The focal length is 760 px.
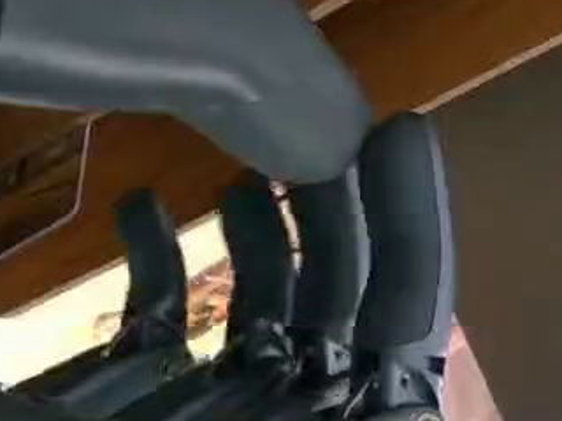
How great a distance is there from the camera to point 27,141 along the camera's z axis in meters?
0.18

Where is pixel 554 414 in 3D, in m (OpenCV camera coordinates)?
(0.088, 0.065, 0.231)

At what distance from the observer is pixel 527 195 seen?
29.3 cm

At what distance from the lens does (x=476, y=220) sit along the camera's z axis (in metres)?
0.30

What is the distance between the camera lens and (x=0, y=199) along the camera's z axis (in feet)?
0.55

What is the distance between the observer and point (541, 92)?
0.33m

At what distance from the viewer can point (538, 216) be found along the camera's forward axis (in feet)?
0.93

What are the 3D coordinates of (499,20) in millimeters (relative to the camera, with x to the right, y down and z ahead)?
(52, -45, 179)

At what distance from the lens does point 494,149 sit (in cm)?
31.7

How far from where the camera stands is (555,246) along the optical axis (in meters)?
0.27

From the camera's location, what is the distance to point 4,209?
164mm
